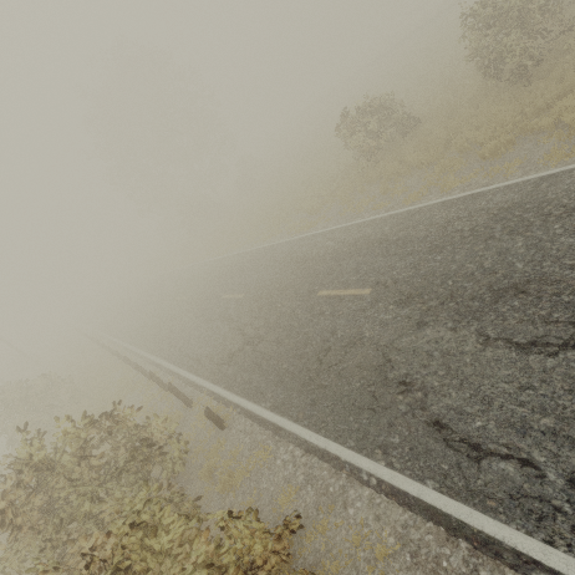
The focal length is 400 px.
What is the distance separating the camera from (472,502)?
5.11 metres

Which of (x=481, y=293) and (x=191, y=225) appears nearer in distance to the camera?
(x=481, y=293)

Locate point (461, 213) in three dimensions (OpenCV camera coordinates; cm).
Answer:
(433, -187, 970)

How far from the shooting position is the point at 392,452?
20.9 ft

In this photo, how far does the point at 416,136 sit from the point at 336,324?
1103 centimetres

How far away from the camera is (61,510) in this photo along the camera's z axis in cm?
809

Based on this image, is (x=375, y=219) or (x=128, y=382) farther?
(x=128, y=382)

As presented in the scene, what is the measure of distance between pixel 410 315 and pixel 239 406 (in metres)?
5.05

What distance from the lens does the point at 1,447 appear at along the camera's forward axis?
30.2 m

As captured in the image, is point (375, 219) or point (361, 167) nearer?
point (375, 219)

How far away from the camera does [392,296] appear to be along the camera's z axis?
906 centimetres

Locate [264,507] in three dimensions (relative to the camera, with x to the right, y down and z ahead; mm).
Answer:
(-412, 3931, 7716)

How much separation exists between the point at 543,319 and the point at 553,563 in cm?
311

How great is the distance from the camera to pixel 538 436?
5012 millimetres

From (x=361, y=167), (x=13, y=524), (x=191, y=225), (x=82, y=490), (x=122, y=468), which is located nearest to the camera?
(x=13, y=524)

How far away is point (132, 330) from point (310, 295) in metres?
18.2

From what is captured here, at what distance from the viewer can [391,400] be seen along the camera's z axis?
23.1 ft

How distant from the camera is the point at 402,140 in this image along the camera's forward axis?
17.0 meters

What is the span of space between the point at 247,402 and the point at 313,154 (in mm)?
24544

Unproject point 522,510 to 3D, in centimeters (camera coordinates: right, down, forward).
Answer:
(261, 245, 467)

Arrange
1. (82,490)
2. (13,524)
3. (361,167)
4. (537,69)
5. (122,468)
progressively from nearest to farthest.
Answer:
(13,524) < (82,490) < (122,468) < (537,69) < (361,167)

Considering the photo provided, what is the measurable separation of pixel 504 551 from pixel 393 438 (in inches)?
82.2
